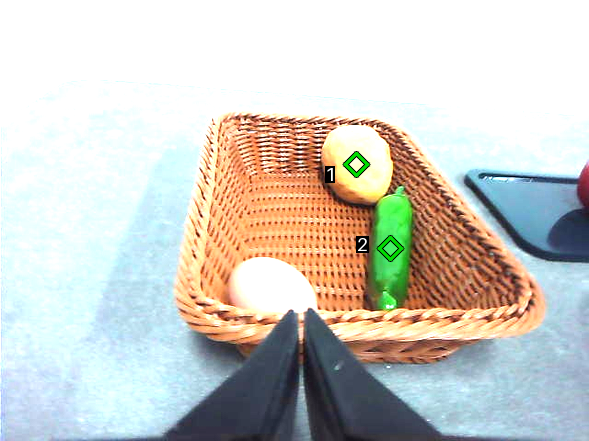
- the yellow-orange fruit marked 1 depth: 36 cm
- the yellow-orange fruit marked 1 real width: 7 cm
